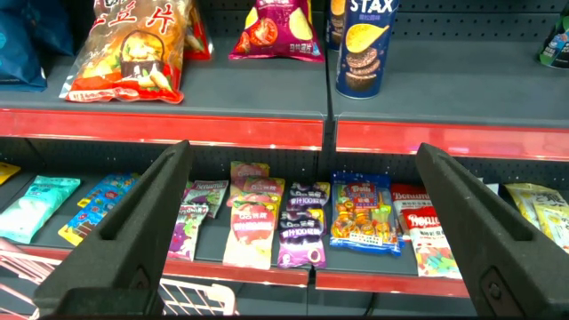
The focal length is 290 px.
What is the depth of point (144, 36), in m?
0.419
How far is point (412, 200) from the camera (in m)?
0.769
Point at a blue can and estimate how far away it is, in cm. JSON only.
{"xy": [354, 47], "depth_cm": 38.2}
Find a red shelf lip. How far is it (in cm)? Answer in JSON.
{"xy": [155, 128], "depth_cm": 40.8}
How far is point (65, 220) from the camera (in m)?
0.800
